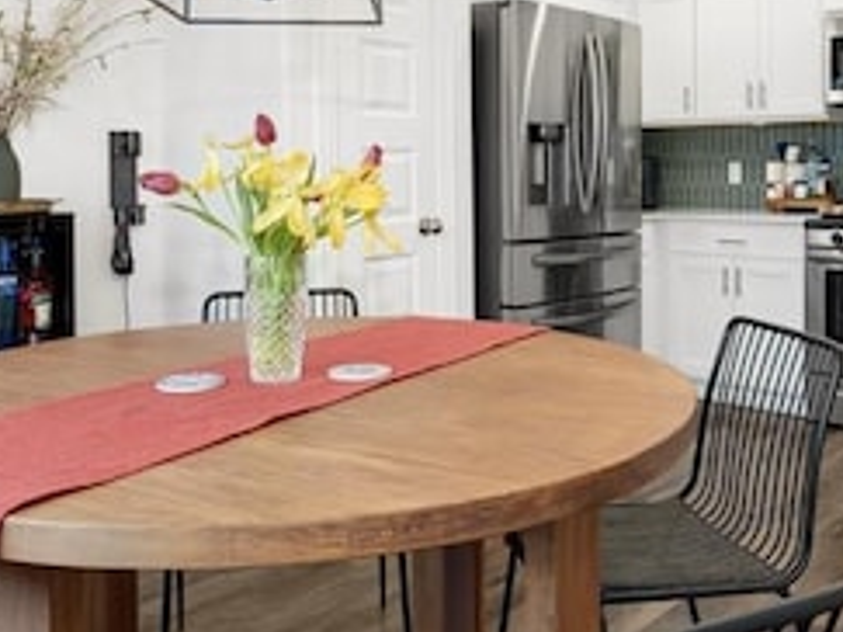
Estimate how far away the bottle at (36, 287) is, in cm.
296.1
